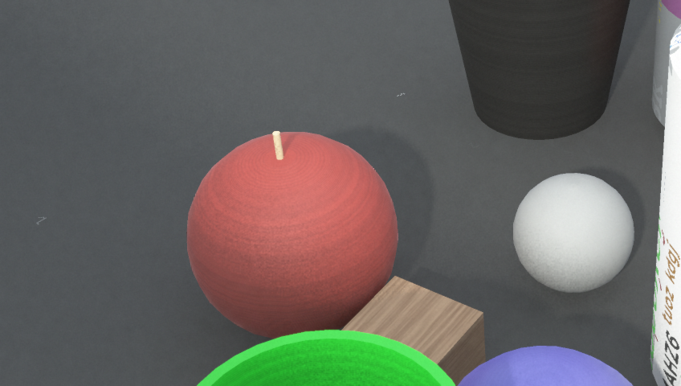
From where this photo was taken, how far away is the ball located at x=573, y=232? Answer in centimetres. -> About 45.2 centimetres.
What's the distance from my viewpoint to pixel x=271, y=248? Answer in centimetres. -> Around 43.1 centimetres.
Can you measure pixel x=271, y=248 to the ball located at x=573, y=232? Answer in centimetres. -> 10.4 centimetres or so.
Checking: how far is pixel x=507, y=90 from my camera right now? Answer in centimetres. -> Maybe 53.9 centimetres.
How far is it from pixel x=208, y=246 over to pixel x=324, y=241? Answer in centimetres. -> Roughly 4.0 centimetres in a straight line.
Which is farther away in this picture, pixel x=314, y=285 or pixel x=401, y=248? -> It's pixel x=401, y=248.
